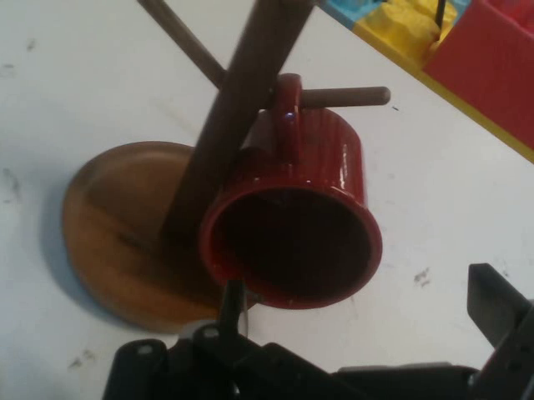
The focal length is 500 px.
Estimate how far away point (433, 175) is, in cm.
53.7
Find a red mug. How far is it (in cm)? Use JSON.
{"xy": [289, 228], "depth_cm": 34.3}
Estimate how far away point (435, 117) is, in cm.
61.7
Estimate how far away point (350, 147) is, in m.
0.293
